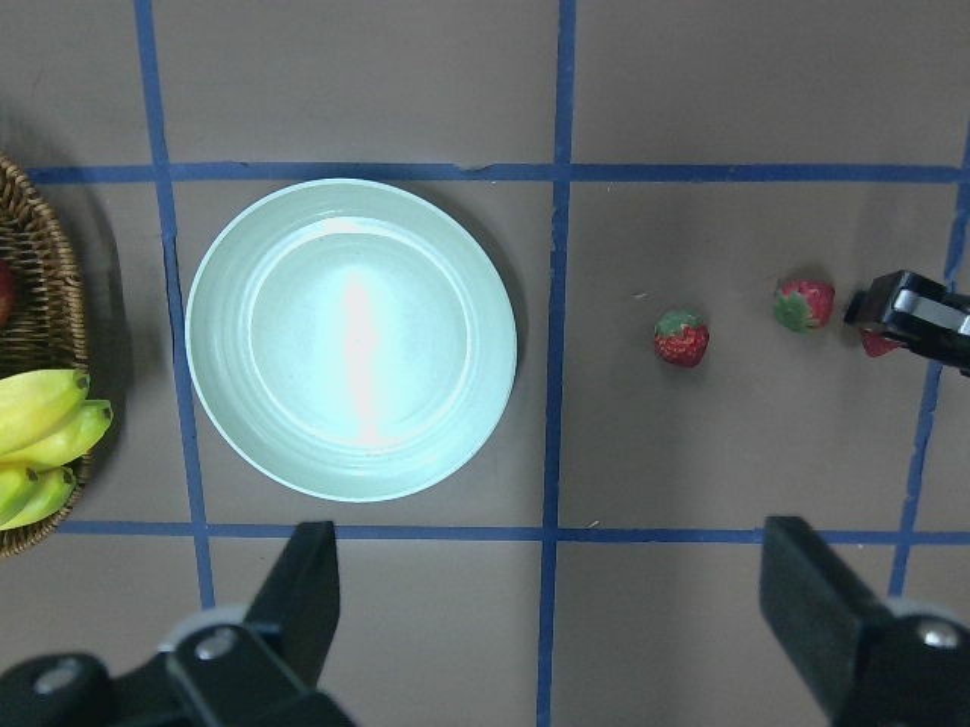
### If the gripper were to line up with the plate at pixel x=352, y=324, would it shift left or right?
left

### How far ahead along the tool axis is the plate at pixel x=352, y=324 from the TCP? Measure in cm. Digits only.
28.3

